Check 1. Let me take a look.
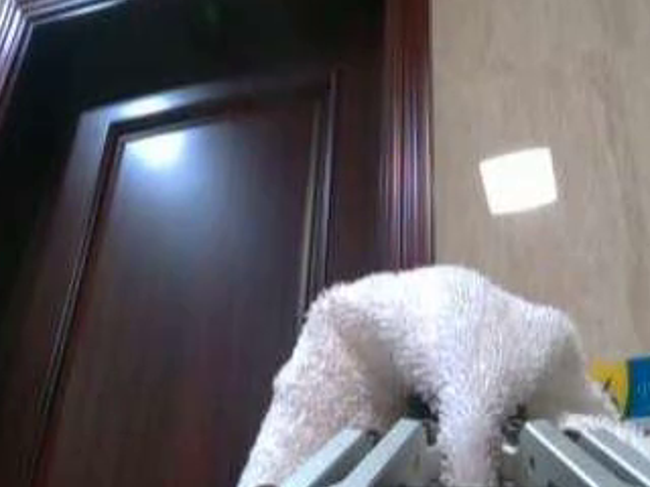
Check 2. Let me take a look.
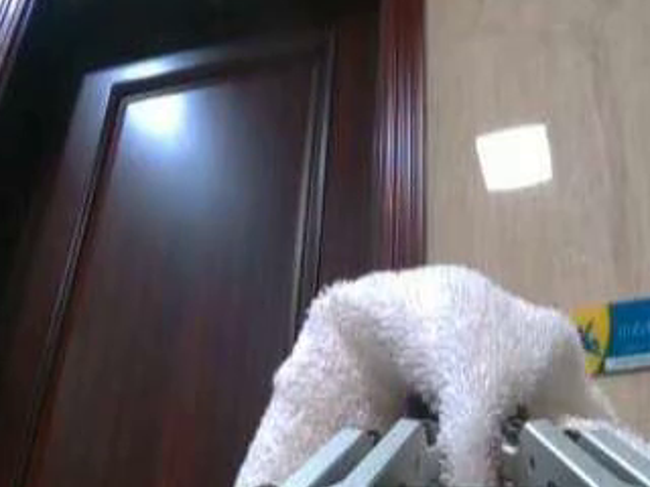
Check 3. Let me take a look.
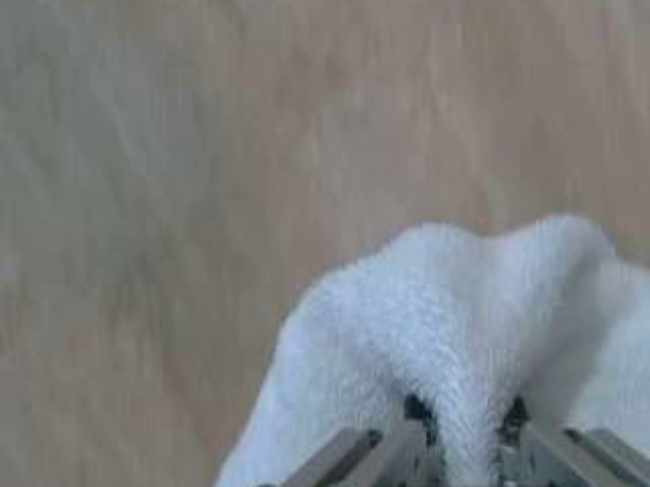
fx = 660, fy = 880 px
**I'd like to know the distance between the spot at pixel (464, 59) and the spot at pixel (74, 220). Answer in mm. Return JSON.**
{"answer_mm": 234}

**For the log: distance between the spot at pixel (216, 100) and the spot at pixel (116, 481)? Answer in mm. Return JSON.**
{"answer_mm": 189}

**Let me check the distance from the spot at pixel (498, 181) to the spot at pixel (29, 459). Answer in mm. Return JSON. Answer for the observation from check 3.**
{"answer_mm": 312}

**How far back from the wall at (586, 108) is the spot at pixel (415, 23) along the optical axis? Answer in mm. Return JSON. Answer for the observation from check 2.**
{"answer_mm": 143}

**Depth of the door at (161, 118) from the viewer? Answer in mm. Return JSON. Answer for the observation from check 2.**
{"answer_mm": 1207}

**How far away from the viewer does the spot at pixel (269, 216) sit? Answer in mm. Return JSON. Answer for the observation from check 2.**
{"answer_mm": 1035}

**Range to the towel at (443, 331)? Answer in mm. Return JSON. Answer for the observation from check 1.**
{"answer_mm": 204}

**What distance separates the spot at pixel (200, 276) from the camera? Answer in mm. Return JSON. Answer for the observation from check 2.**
{"answer_mm": 1034}

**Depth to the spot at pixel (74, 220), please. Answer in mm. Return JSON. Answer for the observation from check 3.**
{"answer_mm": 404}

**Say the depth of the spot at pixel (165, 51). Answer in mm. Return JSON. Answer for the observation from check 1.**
{"answer_mm": 1235}

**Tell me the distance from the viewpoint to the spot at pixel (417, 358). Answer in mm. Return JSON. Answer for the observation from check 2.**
{"answer_mm": 200}

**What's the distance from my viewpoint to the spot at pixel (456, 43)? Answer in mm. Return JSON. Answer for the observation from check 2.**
{"answer_mm": 906}

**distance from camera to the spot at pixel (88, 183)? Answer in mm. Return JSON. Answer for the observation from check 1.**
{"answer_mm": 1211}

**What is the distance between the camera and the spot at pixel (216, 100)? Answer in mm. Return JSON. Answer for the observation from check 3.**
{"answer_mm": 384}

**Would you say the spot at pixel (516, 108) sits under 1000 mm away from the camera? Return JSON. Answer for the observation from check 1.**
{"answer": true}

